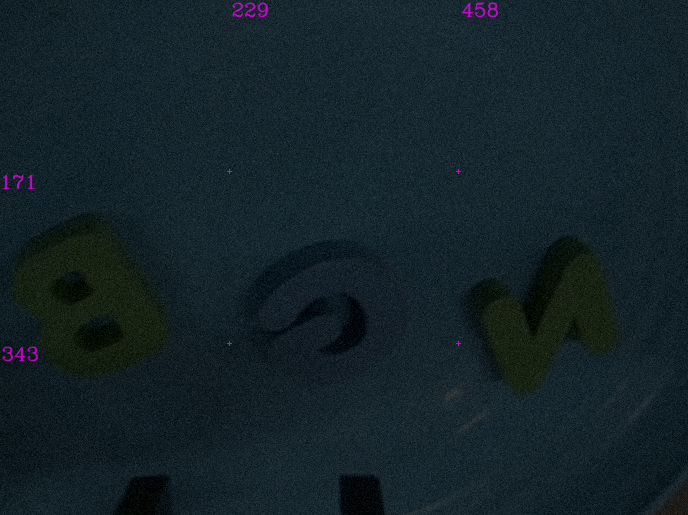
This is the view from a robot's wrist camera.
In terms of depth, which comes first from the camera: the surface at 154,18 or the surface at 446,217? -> The surface at 154,18.
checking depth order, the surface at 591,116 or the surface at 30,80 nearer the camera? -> The surface at 30,80.
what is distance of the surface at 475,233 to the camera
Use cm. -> Around 18.9 cm.
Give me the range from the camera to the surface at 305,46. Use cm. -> Around 15.9 cm.
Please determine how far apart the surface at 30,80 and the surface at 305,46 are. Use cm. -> Around 5.0 cm.
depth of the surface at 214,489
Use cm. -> Around 20.6 cm.
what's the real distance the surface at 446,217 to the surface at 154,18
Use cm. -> Around 7.4 cm.
